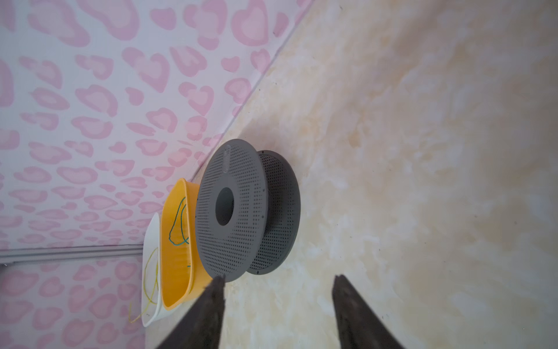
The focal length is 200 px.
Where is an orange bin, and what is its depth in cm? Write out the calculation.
Position in the image: (175, 272)
Endpoints: (176, 183), (187, 300)
Apparent size = sqrt((187 - 176)**2 + (300 - 183)**2) = 118 px
Actual size ~ 24.7 cm
Distance = focal length * actual size / apparent size = 200 * 24.7 / 118 = 41.9 cm
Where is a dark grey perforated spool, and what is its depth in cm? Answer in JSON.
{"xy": [283, 195], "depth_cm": 30.3}
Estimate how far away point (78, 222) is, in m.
0.610
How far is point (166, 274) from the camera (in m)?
0.451
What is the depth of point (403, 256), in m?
0.185
